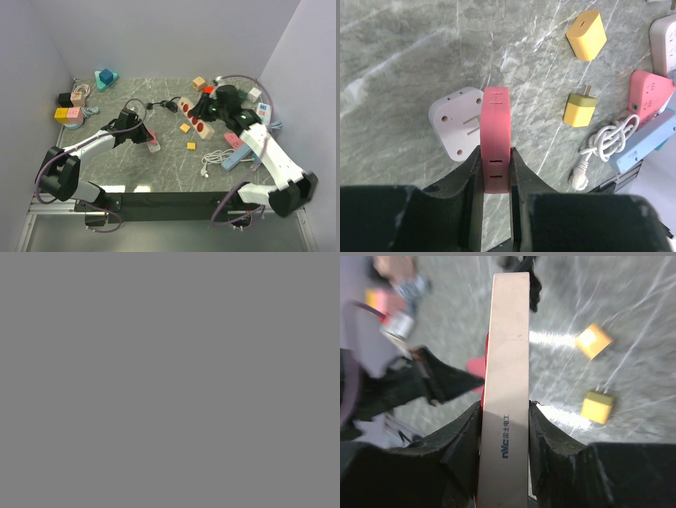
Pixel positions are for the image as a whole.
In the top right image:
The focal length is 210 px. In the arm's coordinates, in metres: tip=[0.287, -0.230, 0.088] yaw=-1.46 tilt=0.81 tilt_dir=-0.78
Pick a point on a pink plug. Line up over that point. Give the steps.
Pink plug: at (496, 134)
Going straight down, the gripper lands at: (460, 126)
Offset right in the picture ~ -0.017 m, ignoring height (the point only appears right of the landing spot because of the viewpoint)
Offset up in the picture ~ 0.026 m, ignoring height (the point only appears below the landing spot because of the viewpoint)
Picture right, in the arm's axes = (cos(yaw), sin(yaw)) = (cos(-1.46), sin(-1.46)) = (0.111, -0.994)
Picture up, in the arm's axes = (-sin(yaw), cos(yaw)) = (0.994, 0.111)
Move = offset right * picture right + offset up * picture up = -0.017 * (0.111, -0.994) + 0.026 * (0.994, 0.111) = (0.024, 0.020) m
Goal = tip + move = (0.287, -0.230) + (0.024, 0.020) = (0.311, -0.210) m
Distance to move = sqrt(0.024**2 + 0.020**2) = 0.031 m
Lined up before moving (within 0.02 m)? 0.031 >= 0.02, so no
